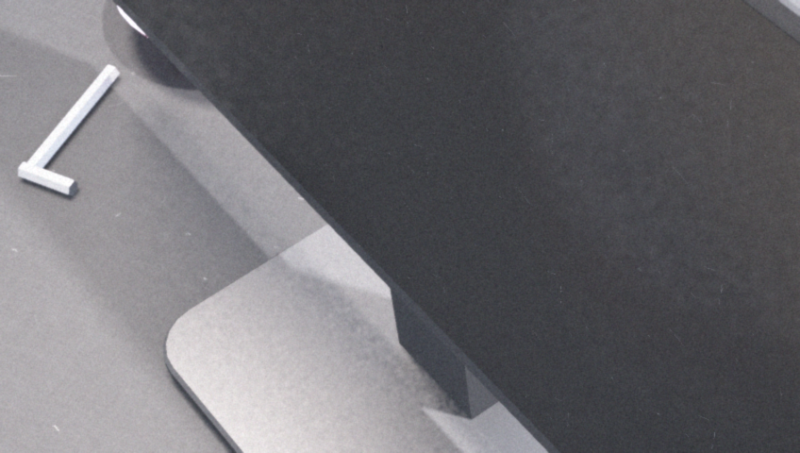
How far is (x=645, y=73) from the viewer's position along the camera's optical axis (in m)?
0.515

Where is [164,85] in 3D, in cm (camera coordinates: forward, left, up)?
(101.0, 12.5, 7.5)

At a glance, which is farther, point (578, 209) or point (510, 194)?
point (510, 194)

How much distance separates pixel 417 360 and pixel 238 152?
6.82 inches

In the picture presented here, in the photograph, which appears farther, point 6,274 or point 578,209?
point 6,274

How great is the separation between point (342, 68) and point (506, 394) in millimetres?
147

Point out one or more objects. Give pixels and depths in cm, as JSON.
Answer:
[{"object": "hex key", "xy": [62, 134], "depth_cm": 98.5}]

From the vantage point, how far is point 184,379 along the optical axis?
0.873 metres

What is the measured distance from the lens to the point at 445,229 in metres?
0.712

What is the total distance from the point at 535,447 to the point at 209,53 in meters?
0.227

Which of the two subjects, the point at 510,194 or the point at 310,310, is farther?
the point at 310,310

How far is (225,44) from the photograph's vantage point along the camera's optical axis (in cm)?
82.2

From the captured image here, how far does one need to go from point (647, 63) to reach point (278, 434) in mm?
383

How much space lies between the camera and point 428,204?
28.06 inches

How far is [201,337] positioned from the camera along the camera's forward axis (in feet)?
2.912

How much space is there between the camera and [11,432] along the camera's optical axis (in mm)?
876

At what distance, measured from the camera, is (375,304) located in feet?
2.919

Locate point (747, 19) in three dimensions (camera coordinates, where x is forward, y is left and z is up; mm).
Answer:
(458, -84, 50)
